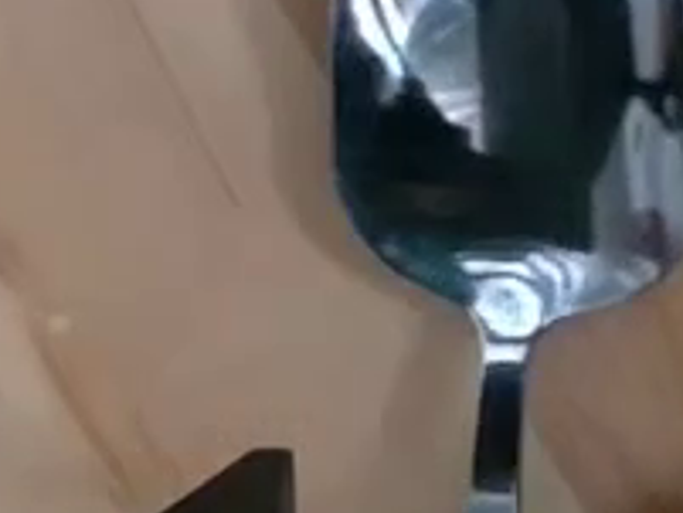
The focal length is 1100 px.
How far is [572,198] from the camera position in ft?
0.34

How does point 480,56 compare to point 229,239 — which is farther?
point 229,239

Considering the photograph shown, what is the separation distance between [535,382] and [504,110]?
0.03 meters

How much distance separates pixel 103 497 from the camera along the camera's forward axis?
14.4cm

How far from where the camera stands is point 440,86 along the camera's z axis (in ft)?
0.34

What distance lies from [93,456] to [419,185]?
0.06 m

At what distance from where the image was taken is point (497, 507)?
11.6cm

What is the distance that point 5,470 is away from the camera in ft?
0.48

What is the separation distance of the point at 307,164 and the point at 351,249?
0.034ft

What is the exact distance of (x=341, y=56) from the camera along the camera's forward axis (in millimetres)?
107

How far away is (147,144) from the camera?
125 millimetres

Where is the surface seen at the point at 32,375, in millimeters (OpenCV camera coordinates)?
(-38, 15, 140)

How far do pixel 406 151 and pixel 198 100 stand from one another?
0.086 feet

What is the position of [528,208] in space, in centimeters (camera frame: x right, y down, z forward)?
(1.8, -0.5, 10.6)

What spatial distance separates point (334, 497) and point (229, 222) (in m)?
0.04

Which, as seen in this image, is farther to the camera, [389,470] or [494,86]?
[389,470]

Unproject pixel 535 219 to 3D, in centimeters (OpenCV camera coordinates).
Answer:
(1.9, -0.4, 10.7)

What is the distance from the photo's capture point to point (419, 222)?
109mm

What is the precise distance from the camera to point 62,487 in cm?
14.6
